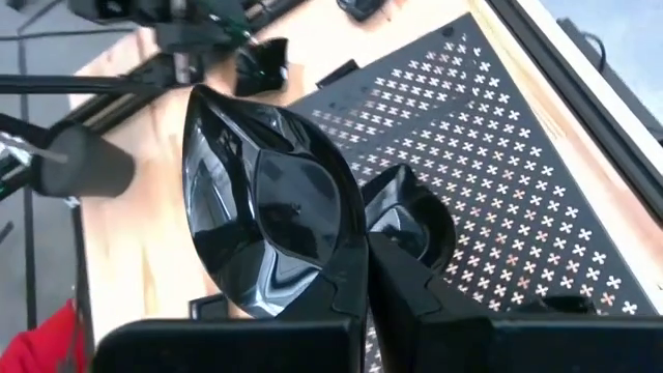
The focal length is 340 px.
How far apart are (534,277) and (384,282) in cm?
19.1

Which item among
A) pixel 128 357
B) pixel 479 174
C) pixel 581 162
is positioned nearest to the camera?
pixel 128 357

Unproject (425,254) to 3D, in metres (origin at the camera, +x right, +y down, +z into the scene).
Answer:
(0.058, 0.045, 0.222)

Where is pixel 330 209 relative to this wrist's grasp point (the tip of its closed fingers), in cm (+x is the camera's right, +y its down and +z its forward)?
(-1.3, -1.0, 1.3)

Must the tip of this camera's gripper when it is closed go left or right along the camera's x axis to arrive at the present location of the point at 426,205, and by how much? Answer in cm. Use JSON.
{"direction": "right", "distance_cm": 5.0}

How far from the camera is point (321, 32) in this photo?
1.636 feet

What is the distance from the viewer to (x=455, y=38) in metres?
0.278

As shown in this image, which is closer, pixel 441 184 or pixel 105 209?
pixel 441 184

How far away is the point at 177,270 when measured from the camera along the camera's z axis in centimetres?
49.0

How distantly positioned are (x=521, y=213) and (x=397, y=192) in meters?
0.088

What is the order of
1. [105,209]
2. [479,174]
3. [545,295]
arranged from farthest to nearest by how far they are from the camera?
1. [105,209]
2. [479,174]
3. [545,295]

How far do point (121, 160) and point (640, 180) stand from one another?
0.685m

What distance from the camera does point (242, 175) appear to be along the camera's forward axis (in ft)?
0.422

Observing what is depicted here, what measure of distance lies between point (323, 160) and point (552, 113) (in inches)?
13.68

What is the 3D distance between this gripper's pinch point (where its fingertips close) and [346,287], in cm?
4.2

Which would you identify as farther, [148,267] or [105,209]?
[105,209]

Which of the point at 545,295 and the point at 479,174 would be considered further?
the point at 479,174

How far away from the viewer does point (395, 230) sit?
0.228 m

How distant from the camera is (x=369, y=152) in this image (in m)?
0.283

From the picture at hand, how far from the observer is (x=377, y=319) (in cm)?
8.7

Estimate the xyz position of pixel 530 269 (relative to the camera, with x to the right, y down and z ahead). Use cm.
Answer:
(12.9, 5.6, 22.3)

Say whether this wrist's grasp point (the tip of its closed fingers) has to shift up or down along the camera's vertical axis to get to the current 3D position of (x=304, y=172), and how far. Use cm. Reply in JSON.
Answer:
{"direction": "up", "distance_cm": 2.4}

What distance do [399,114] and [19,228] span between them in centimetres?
267.3

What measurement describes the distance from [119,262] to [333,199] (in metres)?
0.549

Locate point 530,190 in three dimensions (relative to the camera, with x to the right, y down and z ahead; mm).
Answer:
(135, 2, 234)

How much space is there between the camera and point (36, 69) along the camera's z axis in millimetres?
2315

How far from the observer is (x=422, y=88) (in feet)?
0.917
